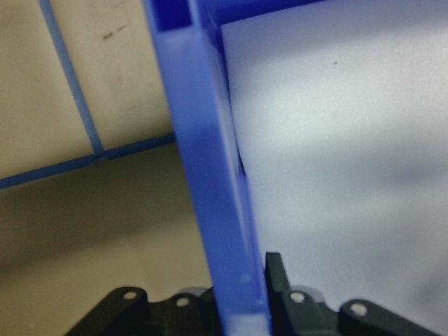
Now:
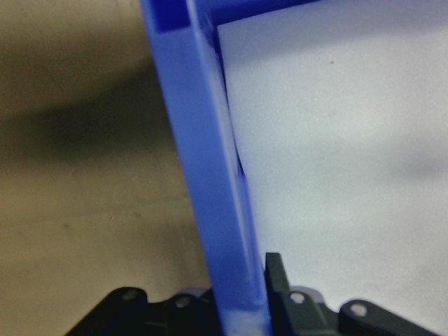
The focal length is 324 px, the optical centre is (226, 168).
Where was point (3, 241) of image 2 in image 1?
out of view
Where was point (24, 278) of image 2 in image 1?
out of view
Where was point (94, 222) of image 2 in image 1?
hidden
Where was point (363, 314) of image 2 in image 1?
on the gripper
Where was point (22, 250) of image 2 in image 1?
out of view
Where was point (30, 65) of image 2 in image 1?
hidden
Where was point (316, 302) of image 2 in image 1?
on the gripper
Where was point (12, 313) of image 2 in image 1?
out of view
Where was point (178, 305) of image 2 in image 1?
on the gripper
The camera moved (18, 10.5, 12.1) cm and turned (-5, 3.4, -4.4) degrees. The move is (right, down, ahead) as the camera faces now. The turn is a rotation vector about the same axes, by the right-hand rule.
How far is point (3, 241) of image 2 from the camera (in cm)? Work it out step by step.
Match in image 1: out of view, so can't triangulate
Estimated depth ≈ 25.9 cm
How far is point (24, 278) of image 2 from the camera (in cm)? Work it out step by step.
Match in image 1: out of view, so can't triangulate
Estimated depth ≈ 27.1 cm
